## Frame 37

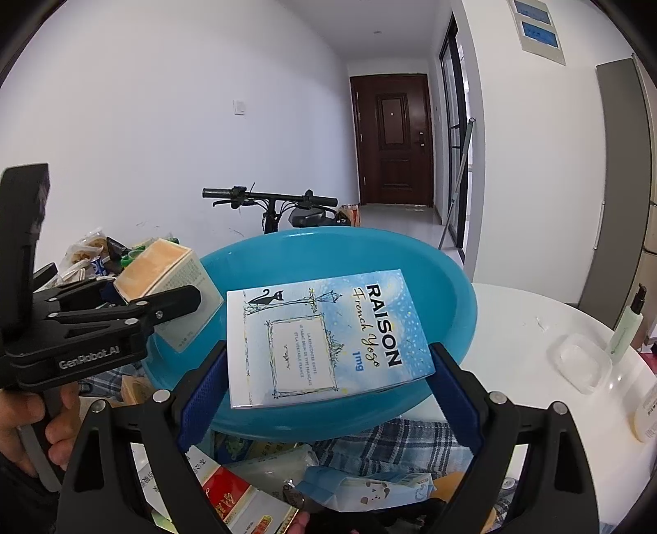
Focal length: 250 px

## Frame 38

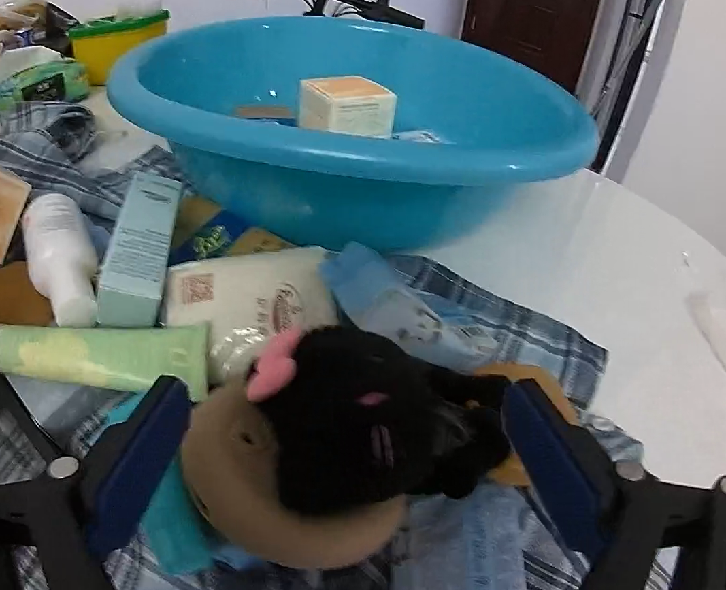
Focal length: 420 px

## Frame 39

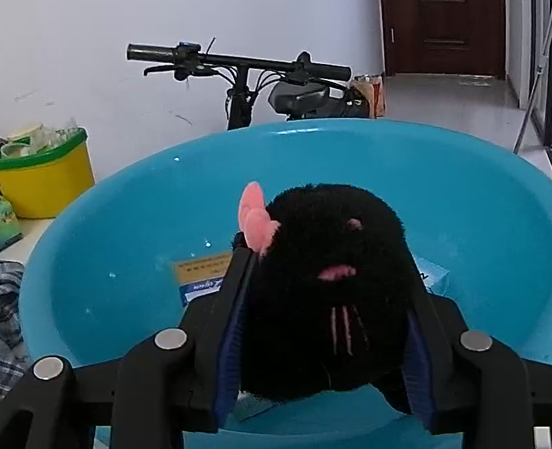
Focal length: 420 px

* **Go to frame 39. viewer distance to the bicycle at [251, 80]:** 89cm
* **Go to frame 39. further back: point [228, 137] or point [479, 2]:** point [479, 2]
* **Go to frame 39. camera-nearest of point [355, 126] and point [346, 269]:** point [346, 269]
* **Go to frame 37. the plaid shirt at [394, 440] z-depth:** 18cm
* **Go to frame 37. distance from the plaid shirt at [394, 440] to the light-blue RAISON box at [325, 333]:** 15cm
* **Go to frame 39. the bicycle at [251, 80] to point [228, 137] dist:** 56cm
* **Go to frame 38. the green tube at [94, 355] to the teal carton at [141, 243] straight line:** 5cm
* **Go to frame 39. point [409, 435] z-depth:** 12cm
